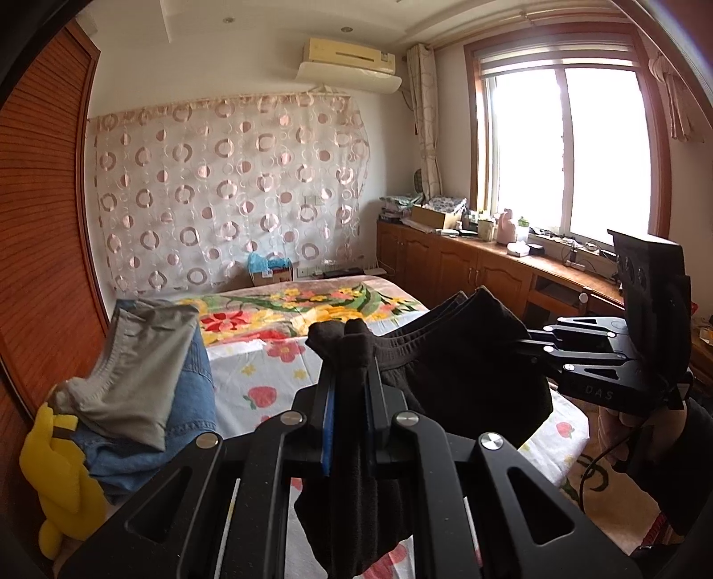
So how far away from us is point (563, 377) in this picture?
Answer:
about 12.9 cm
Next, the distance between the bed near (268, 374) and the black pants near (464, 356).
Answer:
about 31.5 cm
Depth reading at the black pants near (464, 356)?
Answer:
about 17.4 cm
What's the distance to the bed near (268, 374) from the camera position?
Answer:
about 40.3 cm
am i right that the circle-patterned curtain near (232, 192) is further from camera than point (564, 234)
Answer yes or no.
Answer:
yes
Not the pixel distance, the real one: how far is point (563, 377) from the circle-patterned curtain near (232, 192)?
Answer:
about 201.8 cm
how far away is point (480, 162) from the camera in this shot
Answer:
about 165.4 cm
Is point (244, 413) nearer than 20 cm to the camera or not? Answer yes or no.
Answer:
no
